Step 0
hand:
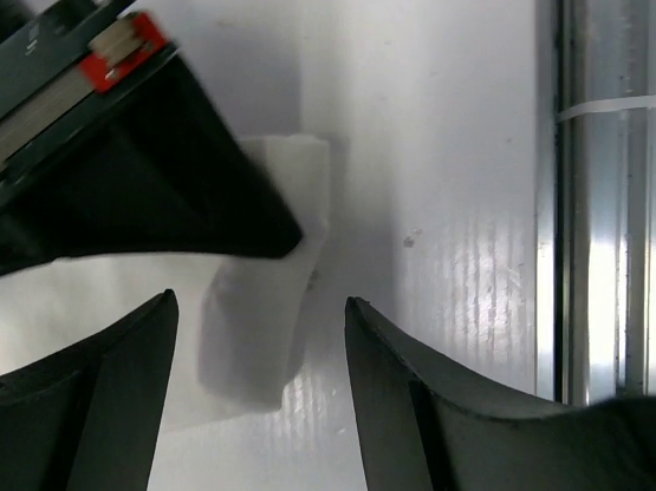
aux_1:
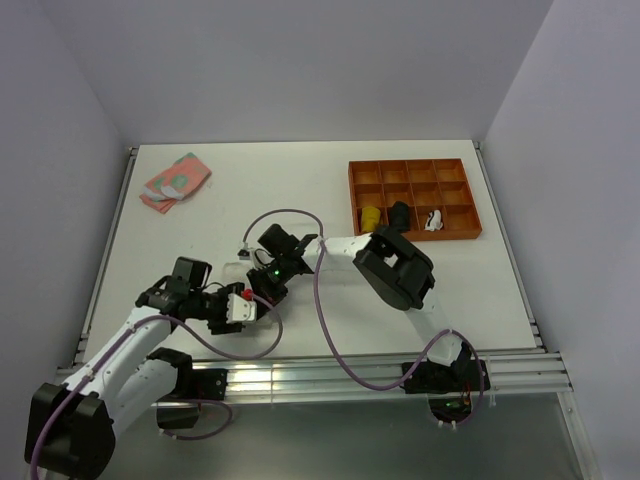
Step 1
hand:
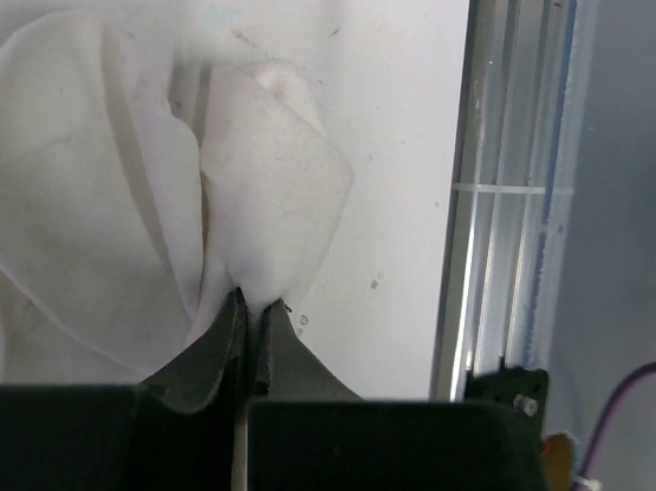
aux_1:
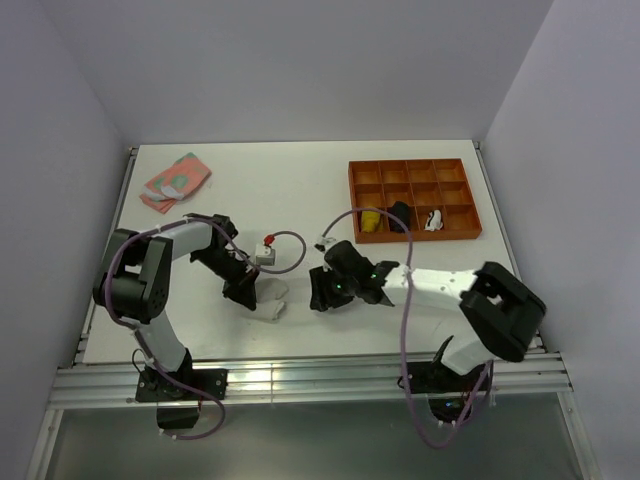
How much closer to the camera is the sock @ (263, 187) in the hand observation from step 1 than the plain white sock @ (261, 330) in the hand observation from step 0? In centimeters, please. 6 centimeters.
